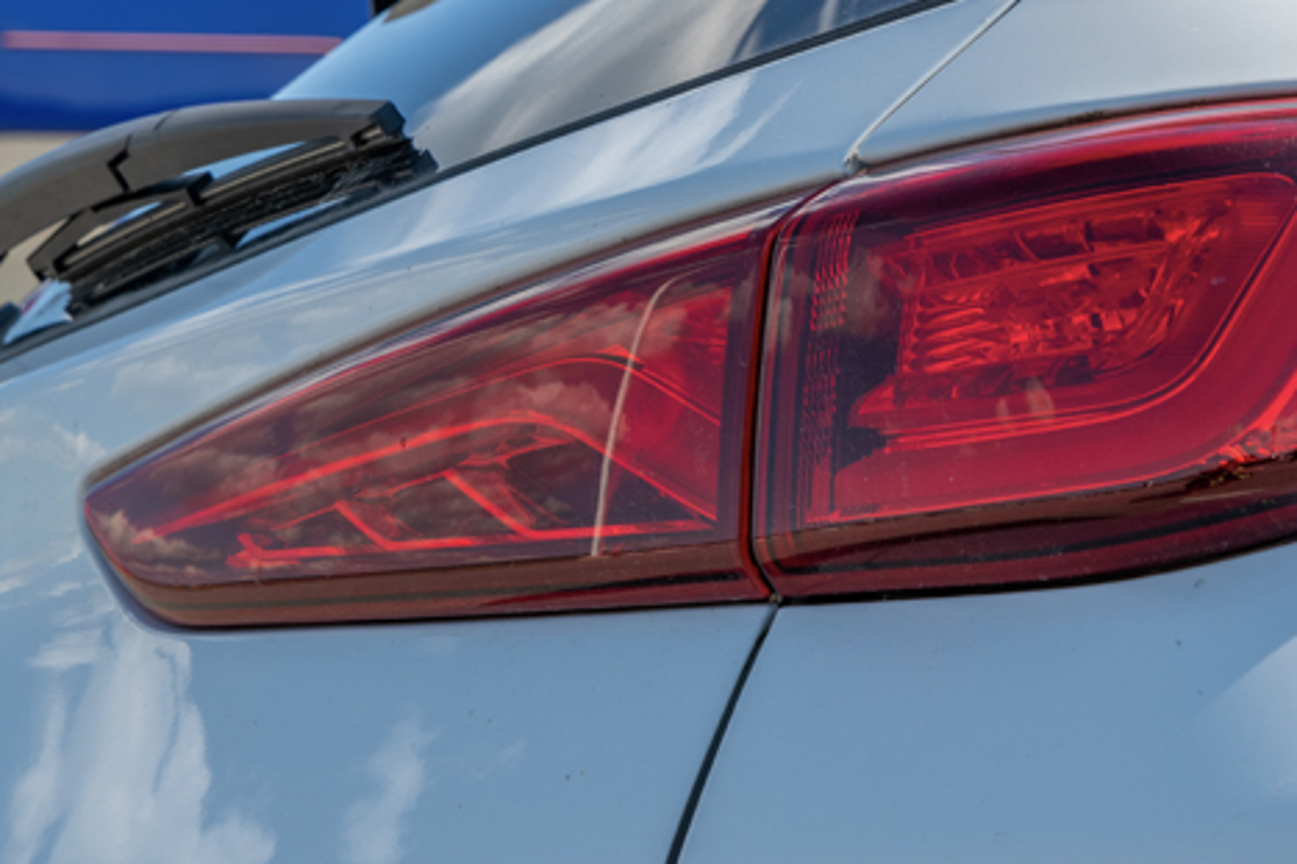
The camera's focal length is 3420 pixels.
[request] The red taillight lens near <476, 462> vs the rear windshield wiper: is the first one farther from the camera? Reply YES or NO.
[reply] NO
[request] Need depth of the surface at <515, 473> from the camera. Roughly is fine.
[reply] 4 feet
[request] What depth does the camera see the surface at <409, 776> at? Roughly is fine.
[reply] 4 feet
[request] How far away from the viewer does the surface at <1106, 682> sit? Roughly is fine.
[reply] 4 feet
[request] Range to the surface at <645, 420>? Roughly is fine.
[reply] 4 feet
